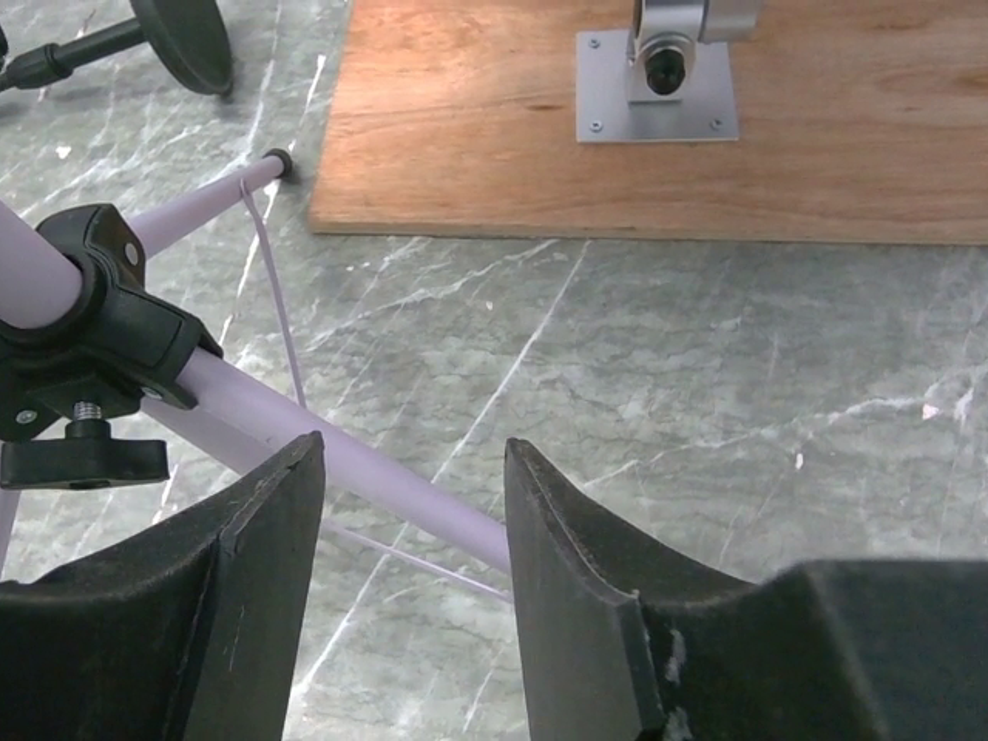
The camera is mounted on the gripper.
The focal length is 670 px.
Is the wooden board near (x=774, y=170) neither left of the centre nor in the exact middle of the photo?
yes
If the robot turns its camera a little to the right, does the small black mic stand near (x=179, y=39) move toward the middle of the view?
no
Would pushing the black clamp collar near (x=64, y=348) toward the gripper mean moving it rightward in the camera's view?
yes
